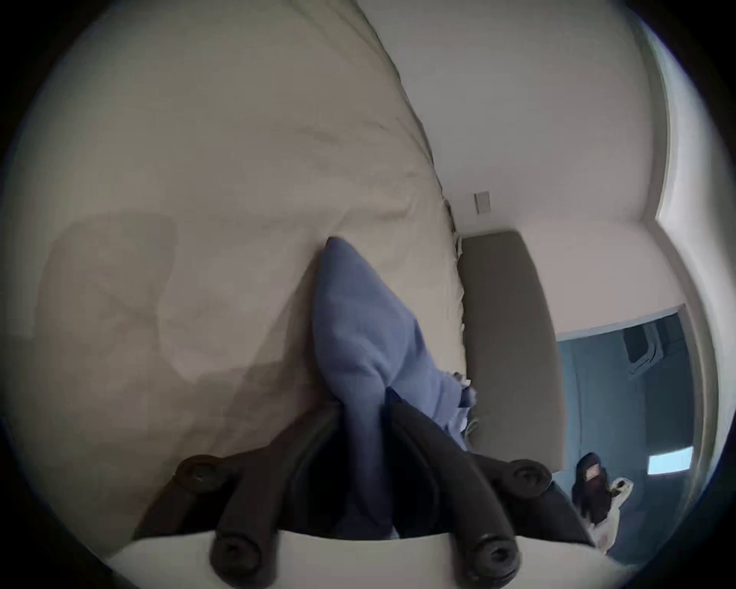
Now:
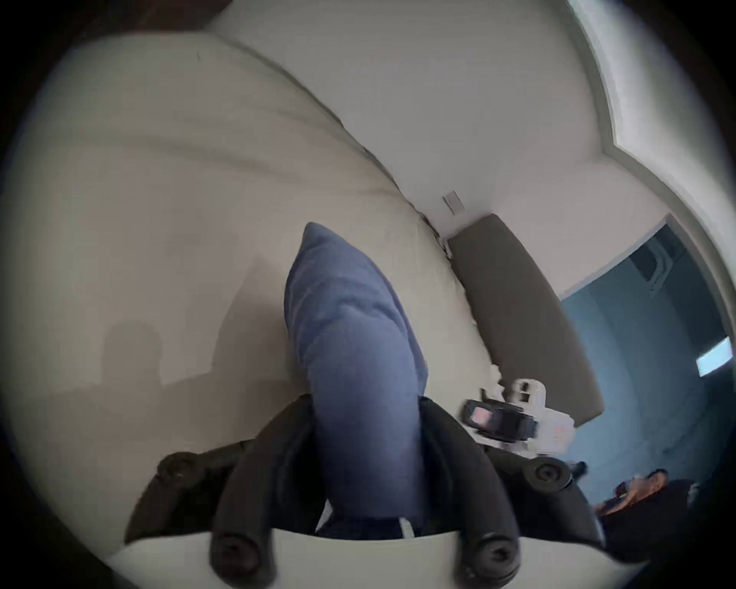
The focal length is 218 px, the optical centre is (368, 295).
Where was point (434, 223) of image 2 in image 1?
[455, 214]
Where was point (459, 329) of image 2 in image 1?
[453, 322]
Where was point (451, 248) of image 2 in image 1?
[464, 246]
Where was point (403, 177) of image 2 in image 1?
[441, 156]
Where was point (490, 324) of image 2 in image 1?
[479, 336]
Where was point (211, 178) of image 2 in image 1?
out of view
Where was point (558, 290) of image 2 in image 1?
[557, 331]
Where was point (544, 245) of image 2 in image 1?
[556, 281]
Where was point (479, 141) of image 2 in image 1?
[530, 152]
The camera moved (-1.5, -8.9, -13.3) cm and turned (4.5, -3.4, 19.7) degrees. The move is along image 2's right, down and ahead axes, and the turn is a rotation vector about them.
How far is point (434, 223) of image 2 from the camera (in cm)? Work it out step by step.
Same point in image 1: (455, 214)
Lens distortion: too large to triangulate
Depth: about 152.7 cm
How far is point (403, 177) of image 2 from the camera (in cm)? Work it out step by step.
Same point in image 1: (441, 156)
Lens distortion: too large to triangulate
Depth: about 124.9 cm
